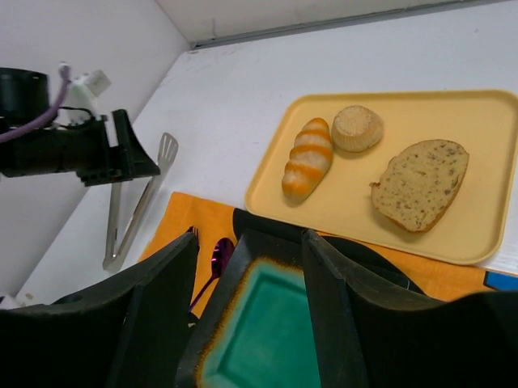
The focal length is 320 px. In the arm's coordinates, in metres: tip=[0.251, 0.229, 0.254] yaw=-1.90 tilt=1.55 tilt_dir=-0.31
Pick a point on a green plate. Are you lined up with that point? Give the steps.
Green plate: pixel (267, 323)
Spot straight below the gripper: (364, 342)
Gap right in the image ≈ -0.100 m
Gap up in the image ≈ 0.030 m
Image right, in the arm's axes = (cos(yaw), sin(yaw)) = (cos(-1.90), sin(-1.90)) = (-0.323, -0.946)
Image up, in the arm's axes = (-sin(yaw), cos(yaw)) = (0.946, -0.323)
Move = gap right × image right + gap up × image up = -0.100 × (-0.323, -0.946) + 0.030 × (0.946, -0.323) = (0.061, 0.085) m
Target = tip + move = (0.251, 0.229) + (0.061, 0.085) = (0.312, 0.314) m
Distance to move = √(0.061² + 0.085²) = 0.105 m
Lined up (within 0.02 m)? 0.105 ≥ 0.02, so no
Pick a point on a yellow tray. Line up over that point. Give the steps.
Yellow tray: pixel (486, 121)
Spot straight below the gripper: (364, 342)
Gap right in the image ≈ 0.183 m
Gap up in the image ≈ 0.209 m
Image right, in the arm's axes = (cos(yaw), sin(yaw)) = (cos(-1.90), sin(-1.90)) = (-0.323, -0.946)
Image up, in the arm's axes = (-sin(yaw), cos(yaw)) = (0.946, -0.323)
Move = gap right × image right + gap up × image up = 0.183 × (-0.323, -0.946) + 0.209 × (0.946, -0.323) = (0.139, -0.241) m
Target = tip + move = (0.251, 0.229) + (0.139, -0.241) = (0.390, -0.012) m
Distance to move = √(0.139² + (-0.241)²) = 0.278 m
Lined up before the move (within 0.02 m)? 0.278 ≥ 0.02, so no
